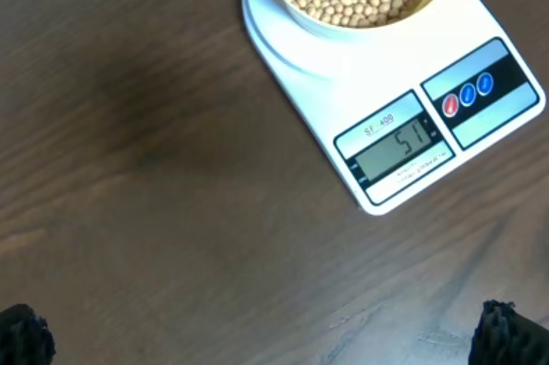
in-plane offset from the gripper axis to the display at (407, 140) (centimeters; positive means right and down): (9.9, 4.2)
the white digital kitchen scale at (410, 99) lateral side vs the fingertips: right
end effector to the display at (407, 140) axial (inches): 8.7
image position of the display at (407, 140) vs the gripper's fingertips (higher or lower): higher
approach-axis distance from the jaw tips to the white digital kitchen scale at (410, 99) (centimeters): 23.3
